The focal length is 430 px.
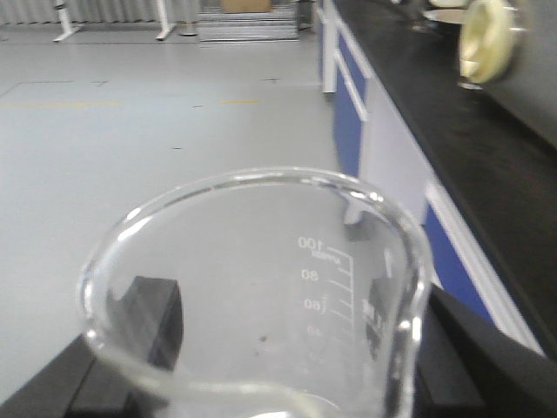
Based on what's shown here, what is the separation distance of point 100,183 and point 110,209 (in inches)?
9.94

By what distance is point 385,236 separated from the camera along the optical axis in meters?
0.109

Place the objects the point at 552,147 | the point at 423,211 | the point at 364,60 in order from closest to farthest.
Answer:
the point at 552,147 < the point at 423,211 < the point at 364,60

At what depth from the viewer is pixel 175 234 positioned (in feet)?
0.395

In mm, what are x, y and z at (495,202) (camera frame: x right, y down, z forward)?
(307, 12, 608)

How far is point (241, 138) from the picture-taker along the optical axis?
8.266ft

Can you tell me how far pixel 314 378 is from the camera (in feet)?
0.372

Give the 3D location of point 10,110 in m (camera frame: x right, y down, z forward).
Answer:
(-1.813, -0.571, 2.938)

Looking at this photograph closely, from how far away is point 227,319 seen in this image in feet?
0.407

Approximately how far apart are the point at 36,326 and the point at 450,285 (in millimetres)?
1299

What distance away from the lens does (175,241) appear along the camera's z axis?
0.120m

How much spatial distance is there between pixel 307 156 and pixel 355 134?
714 mm

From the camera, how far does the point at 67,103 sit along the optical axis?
3024 millimetres

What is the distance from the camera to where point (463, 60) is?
86.7 centimetres

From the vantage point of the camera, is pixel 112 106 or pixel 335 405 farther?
pixel 112 106

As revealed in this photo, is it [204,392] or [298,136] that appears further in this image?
[298,136]

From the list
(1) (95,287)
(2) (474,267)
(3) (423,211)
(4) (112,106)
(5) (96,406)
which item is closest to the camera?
(5) (96,406)

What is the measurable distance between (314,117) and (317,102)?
0.268 meters

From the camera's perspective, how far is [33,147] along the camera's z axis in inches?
97.36

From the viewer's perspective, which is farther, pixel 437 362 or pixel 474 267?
pixel 474 267

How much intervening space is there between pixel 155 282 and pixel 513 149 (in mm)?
763

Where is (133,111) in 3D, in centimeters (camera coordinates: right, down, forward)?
(-97.0, -56.0, 289.8)

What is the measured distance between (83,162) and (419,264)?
8.105 feet
